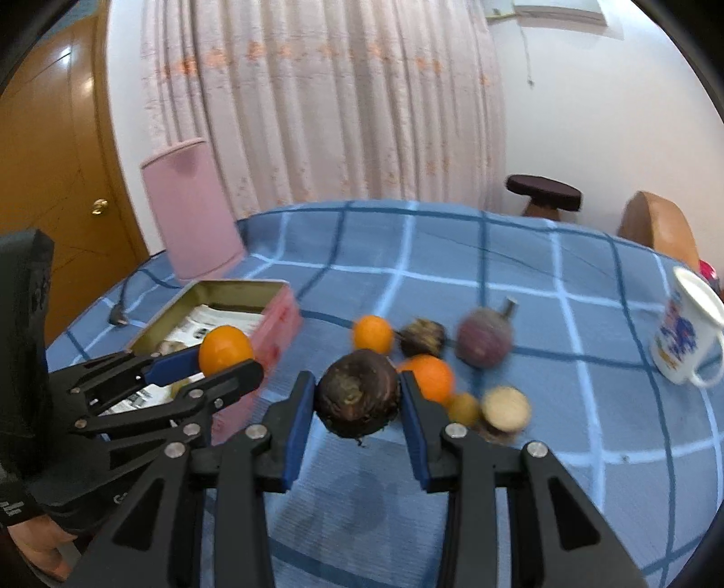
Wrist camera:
With only the camera's flash lighting them and equally reflective surfaces, which should I tell someone will look brighter, the purple fruit located at column 483, row 343 or the dark fruit located at column 358, row 392?
the dark fruit

If the left half of the photo were blacked out, could you still see the purple fruit located at column 483, row 343?
yes

Would a stick that only spans the distance from the camera to the purple fruit located at column 483, row 343 be long enough to touch the dark fruit located at column 358, row 392 from the camera?
yes

Would a leftward swipe starting at the purple fruit located at column 483, row 343, as seen by the camera, head toward the dark fruit located at column 358, row 392?
yes

